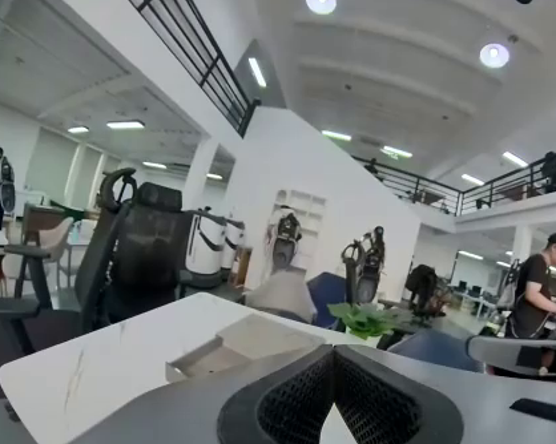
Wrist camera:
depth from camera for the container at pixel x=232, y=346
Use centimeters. 42.6 centimeters
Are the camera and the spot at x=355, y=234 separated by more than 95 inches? yes
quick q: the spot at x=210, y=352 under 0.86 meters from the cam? yes
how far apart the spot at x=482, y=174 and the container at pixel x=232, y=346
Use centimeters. 919.1 centimeters
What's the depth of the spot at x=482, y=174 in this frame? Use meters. 5.117 meters
